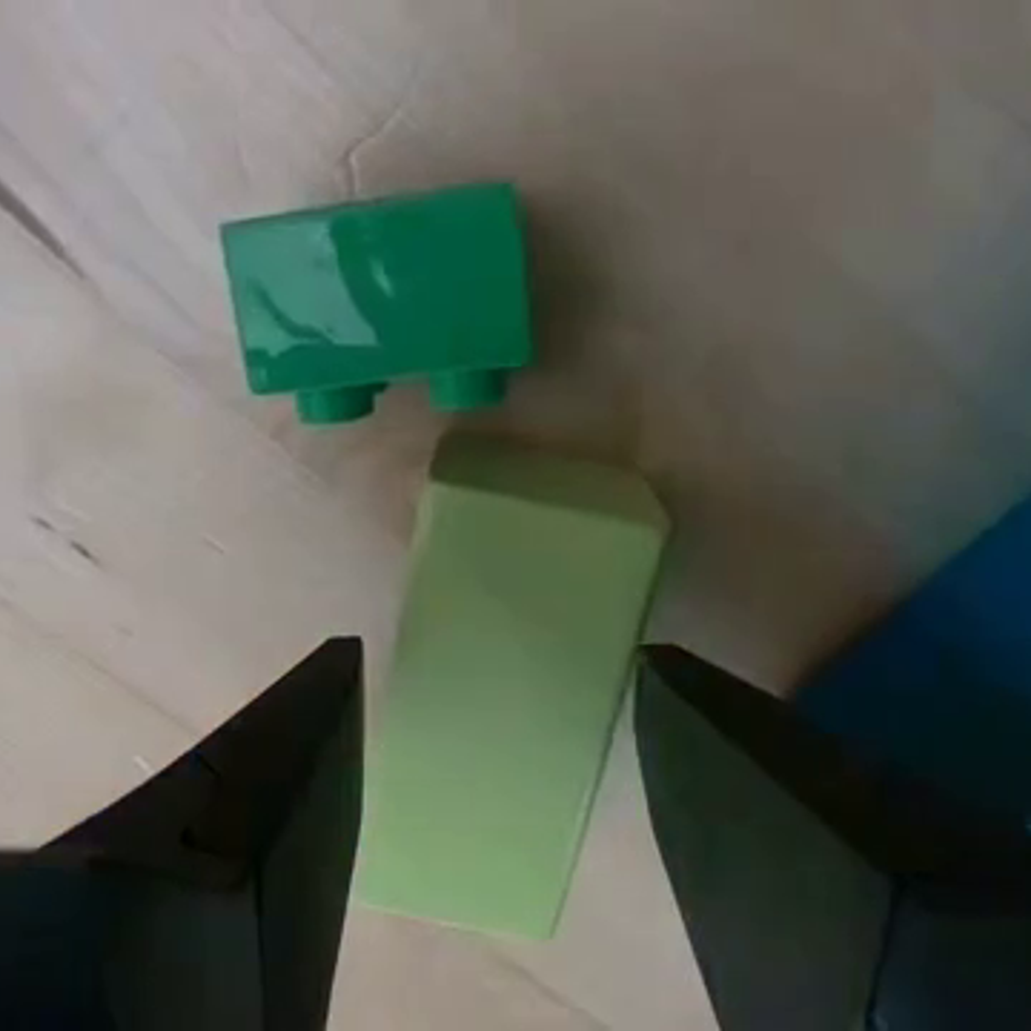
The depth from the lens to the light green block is 11.5 centimeters.
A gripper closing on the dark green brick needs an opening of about 2.0 centimeters.
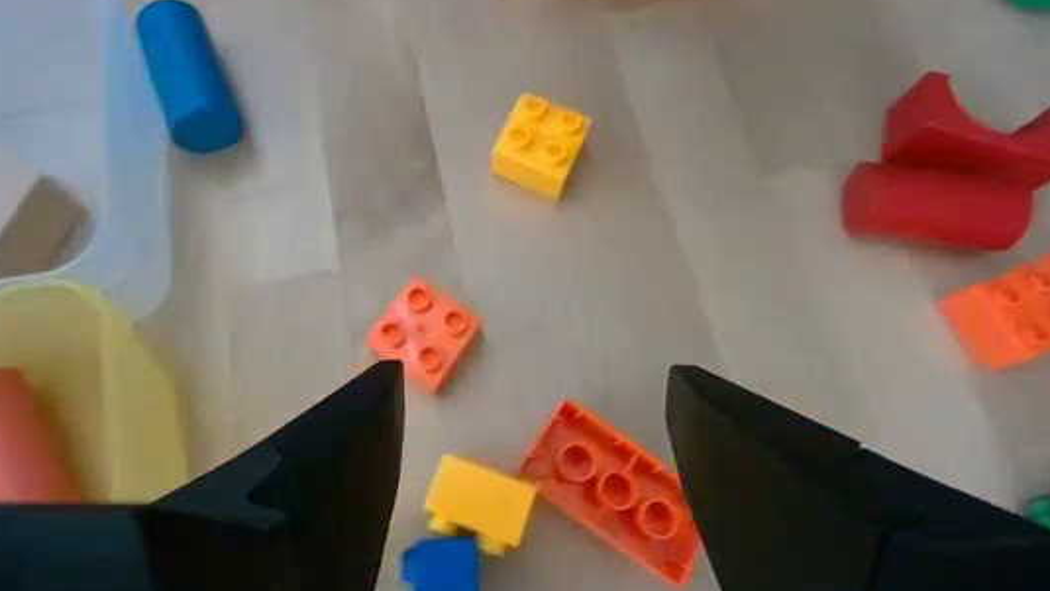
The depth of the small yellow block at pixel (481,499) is 20.0 centimeters.
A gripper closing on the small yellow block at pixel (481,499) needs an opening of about 2.0 centimeters.
